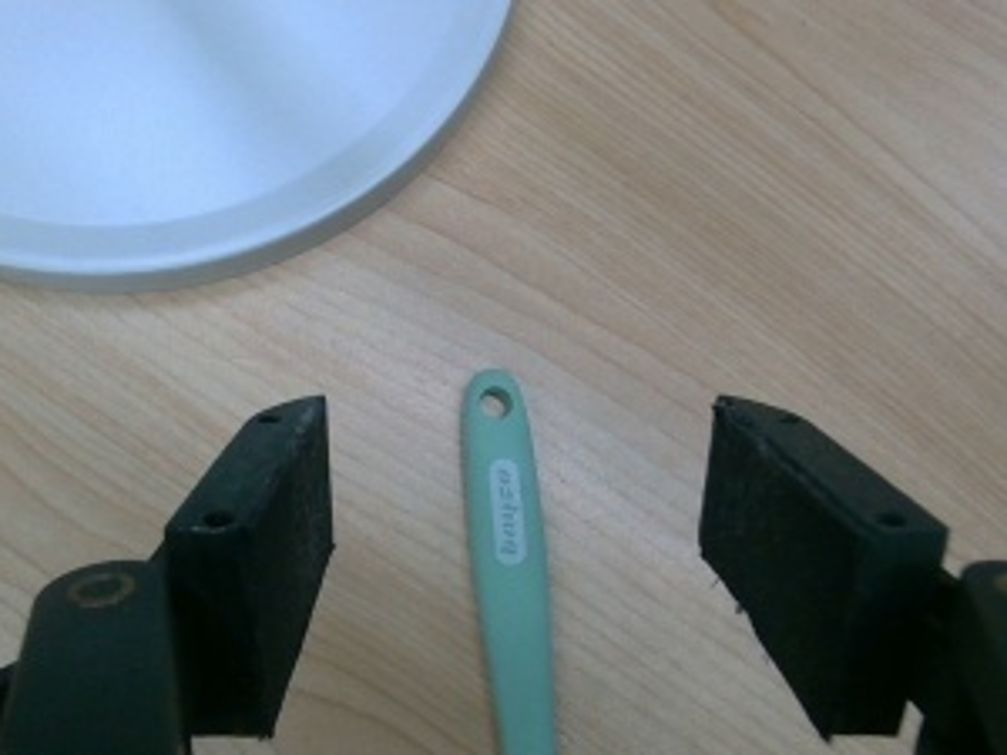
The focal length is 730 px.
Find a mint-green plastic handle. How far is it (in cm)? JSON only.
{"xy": [505, 548], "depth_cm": 16.9}
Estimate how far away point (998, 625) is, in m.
0.062
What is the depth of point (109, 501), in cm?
17.0
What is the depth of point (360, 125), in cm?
18.0
